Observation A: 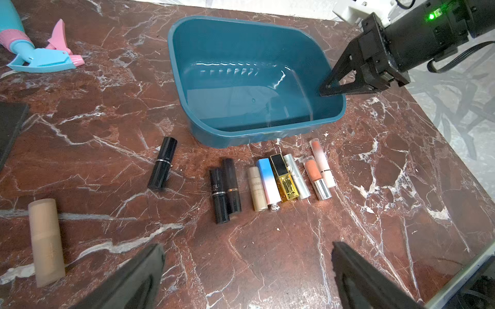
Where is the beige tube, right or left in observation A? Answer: left
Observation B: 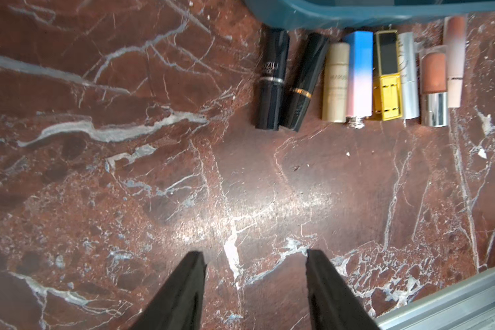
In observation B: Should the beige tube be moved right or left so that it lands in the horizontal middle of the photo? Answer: left
